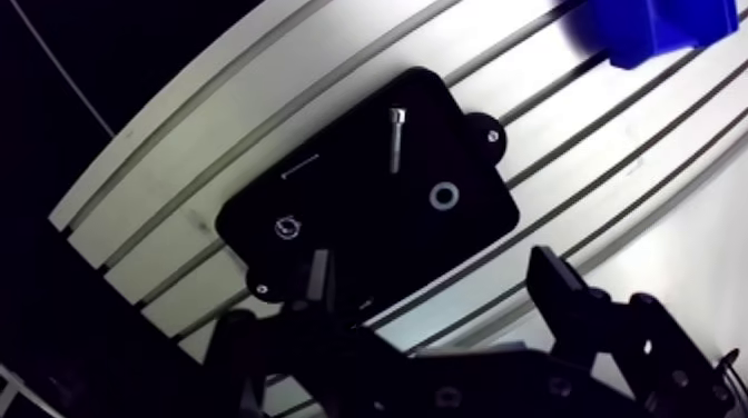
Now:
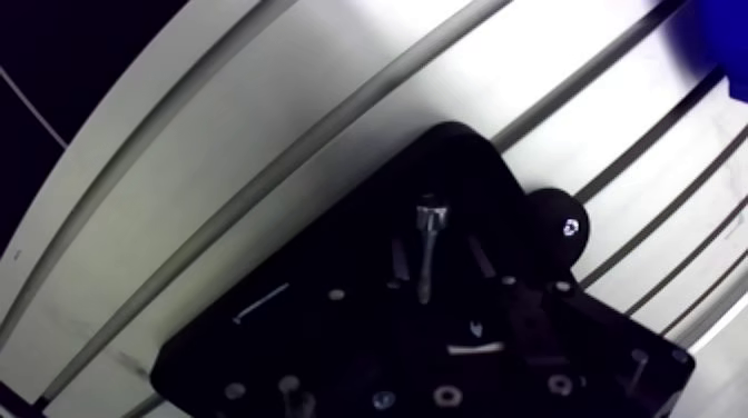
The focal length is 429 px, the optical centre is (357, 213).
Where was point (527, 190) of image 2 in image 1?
[464, 112]
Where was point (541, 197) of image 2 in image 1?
[474, 116]
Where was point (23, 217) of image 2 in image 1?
[143, 107]
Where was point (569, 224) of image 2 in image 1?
[491, 133]
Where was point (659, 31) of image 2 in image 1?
[558, 23]
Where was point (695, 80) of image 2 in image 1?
[587, 55]
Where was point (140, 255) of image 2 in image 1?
[226, 134]
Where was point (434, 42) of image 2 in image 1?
[413, 23]
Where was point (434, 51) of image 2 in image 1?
[413, 27]
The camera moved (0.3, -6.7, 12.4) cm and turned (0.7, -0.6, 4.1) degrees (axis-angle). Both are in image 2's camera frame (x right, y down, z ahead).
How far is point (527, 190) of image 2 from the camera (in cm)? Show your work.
In image 1: (464, 112)
Lens distortion: too large to triangulate
Depth by eye ≈ 18.0 cm
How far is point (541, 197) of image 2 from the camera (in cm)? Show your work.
In image 1: (474, 116)
Lens distortion: too large to triangulate
Depth by eye ≈ 17.7 cm
